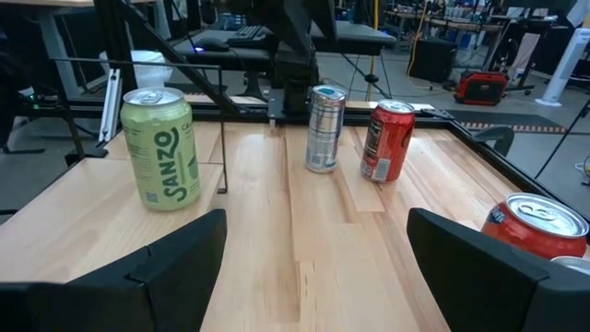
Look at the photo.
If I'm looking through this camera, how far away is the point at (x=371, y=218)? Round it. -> 0.41 metres
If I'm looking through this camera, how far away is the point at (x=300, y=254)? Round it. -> 0.34 metres
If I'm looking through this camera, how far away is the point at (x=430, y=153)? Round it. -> 0.59 metres
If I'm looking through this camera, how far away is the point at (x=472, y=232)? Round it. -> 0.08 metres
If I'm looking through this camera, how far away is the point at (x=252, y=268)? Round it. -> 0.32 metres
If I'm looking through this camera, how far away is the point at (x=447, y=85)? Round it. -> 4.08 metres
